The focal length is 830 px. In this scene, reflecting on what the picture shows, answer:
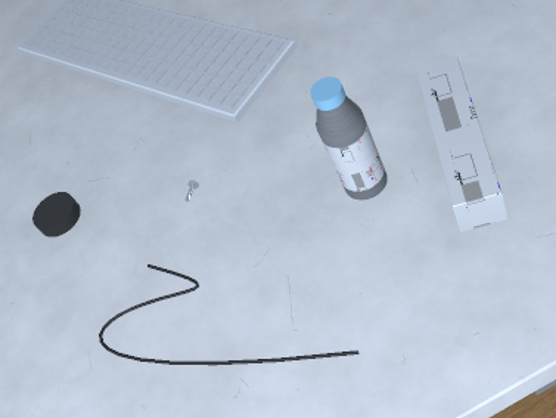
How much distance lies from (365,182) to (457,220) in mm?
105

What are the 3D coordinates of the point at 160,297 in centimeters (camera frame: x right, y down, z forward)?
(-12.1, 9.1, 85.3)

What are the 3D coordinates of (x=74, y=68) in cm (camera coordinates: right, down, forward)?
(-28.1, -19.4, 114.4)

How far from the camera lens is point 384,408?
2.301 feet

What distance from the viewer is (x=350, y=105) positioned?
76.2cm

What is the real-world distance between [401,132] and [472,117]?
0.10 metres

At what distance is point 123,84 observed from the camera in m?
1.09

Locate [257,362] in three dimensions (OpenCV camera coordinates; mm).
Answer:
(-19, 142, 768)

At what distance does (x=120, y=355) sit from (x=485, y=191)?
39.0 cm

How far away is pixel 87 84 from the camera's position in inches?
44.21

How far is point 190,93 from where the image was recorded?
100.9cm

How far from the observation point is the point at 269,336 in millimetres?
784

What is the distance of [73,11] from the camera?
1.22 m

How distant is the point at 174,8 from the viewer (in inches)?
45.69

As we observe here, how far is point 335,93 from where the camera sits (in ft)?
2.44
